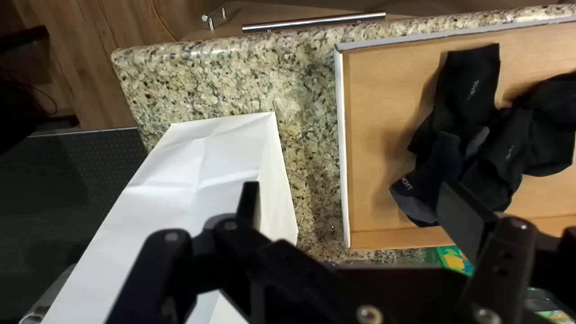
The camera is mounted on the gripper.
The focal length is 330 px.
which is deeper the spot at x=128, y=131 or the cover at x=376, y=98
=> Looks like the spot at x=128, y=131.
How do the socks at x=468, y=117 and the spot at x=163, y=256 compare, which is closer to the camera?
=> the spot at x=163, y=256
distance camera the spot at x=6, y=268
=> I'd say 1762 mm.
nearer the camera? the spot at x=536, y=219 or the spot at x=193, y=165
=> The closer one is the spot at x=193, y=165.
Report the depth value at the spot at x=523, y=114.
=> Looks like 425 mm.
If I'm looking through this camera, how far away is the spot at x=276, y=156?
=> It's 441 mm away.
